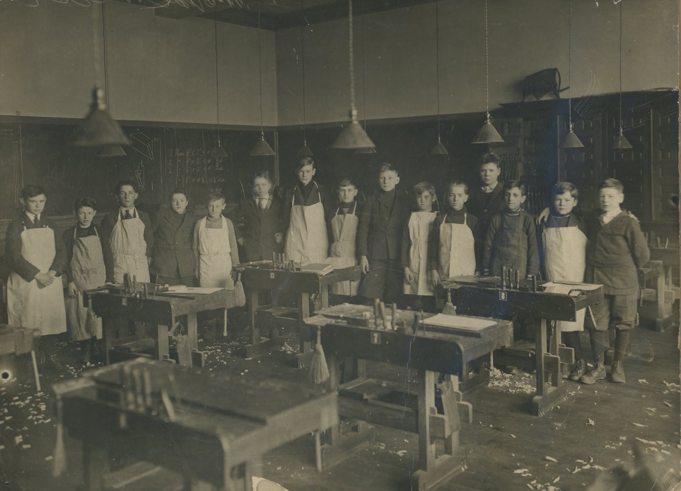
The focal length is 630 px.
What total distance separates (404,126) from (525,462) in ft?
15.6

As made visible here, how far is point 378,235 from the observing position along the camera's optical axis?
219 inches

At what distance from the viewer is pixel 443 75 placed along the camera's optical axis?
6699 mm

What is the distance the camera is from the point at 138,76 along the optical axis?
4766mm

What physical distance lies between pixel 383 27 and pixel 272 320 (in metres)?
3.15

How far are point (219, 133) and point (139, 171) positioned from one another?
1.47 m

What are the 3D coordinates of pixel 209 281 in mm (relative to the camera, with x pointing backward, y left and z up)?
(-5723, 1188, -326)

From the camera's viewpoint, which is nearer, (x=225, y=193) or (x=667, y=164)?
(x=667, y=164)

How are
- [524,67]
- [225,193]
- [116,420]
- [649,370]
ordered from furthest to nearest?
[225,193] → [524,67] → [649,370] → [116,420]

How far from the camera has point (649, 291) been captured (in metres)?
5.76

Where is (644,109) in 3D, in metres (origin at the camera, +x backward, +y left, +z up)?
(-3.91, -1.88, 0.85)

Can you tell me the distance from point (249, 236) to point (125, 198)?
1377mm

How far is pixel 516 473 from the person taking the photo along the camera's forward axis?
3.43 m

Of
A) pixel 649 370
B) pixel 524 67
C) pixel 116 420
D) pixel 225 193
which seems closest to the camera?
pixel 116 420

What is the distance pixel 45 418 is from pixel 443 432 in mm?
2530

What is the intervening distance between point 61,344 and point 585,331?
4.36 m

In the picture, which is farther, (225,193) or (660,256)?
(225,193)

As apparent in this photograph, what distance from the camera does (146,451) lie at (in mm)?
3299

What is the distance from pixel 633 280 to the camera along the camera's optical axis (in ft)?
14.8

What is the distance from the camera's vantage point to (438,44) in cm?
617

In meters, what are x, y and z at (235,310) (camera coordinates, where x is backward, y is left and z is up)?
(-6.05, 1.01, -0.62)

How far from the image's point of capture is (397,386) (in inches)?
157
